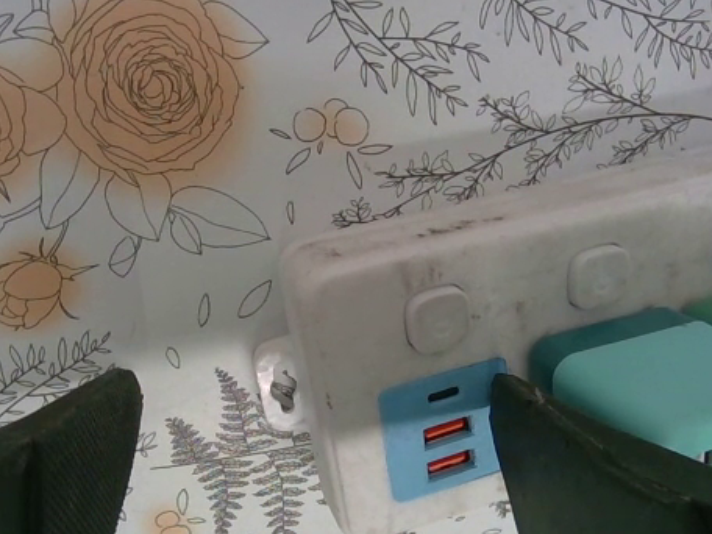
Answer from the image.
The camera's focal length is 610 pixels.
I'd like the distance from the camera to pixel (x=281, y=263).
0.158 m
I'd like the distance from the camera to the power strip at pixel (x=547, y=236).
0.145 m
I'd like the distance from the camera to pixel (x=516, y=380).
0.136 m
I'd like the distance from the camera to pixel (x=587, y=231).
0.148 m
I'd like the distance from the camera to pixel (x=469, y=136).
0.165 m
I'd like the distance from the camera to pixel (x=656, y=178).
0.159 m
